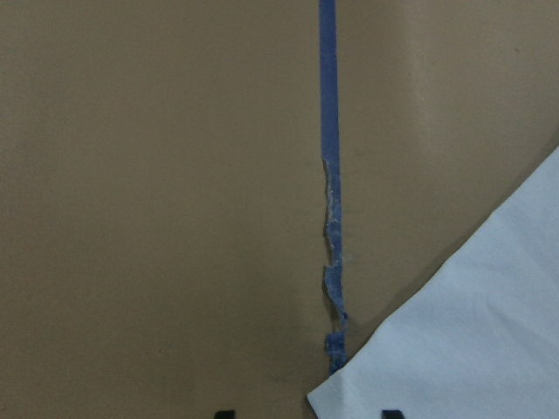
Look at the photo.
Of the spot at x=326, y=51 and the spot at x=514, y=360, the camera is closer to the spot at x=514, y=360.
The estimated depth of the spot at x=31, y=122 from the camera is 0.211m.
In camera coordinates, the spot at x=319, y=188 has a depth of 0.214m.
